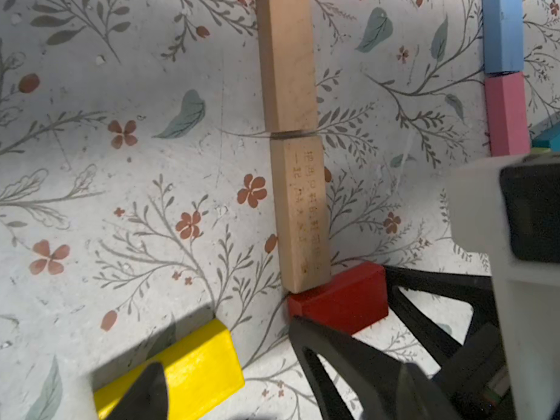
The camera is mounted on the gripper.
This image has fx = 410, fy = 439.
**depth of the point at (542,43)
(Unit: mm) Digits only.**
333

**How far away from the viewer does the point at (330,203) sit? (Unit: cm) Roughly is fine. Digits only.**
24

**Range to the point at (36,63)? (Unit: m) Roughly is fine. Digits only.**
0.15

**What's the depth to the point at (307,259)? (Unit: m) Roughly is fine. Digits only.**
0.22

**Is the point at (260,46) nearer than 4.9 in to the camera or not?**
no

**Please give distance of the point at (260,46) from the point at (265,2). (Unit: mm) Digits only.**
20

